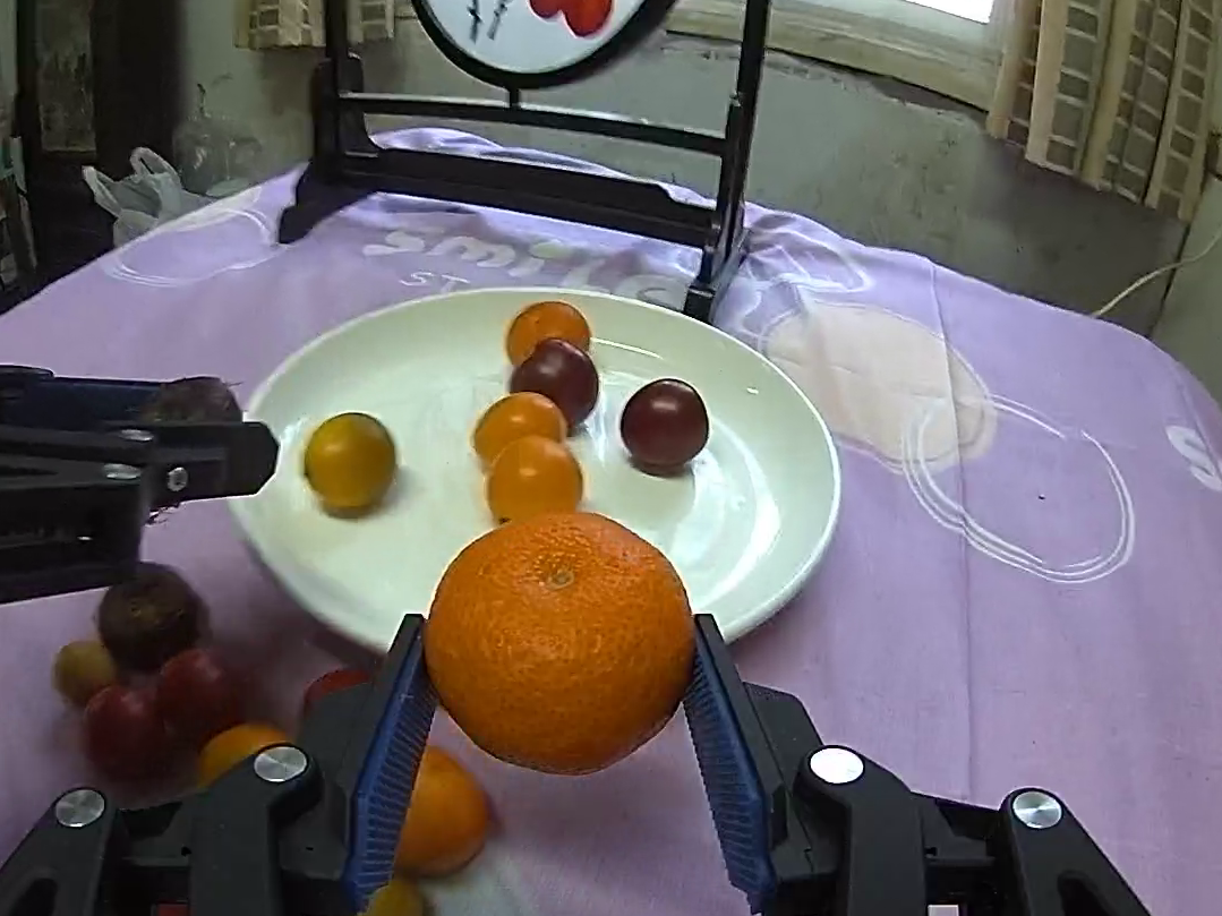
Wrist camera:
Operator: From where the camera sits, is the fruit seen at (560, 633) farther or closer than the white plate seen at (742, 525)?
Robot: closer
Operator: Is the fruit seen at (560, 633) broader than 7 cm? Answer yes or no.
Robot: No
